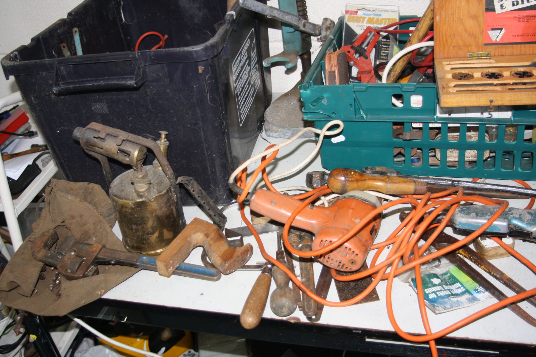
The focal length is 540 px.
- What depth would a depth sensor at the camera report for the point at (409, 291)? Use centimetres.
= 89.3
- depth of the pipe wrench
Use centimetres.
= 96.0
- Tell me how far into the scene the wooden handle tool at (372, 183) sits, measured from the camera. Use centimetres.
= 99.7
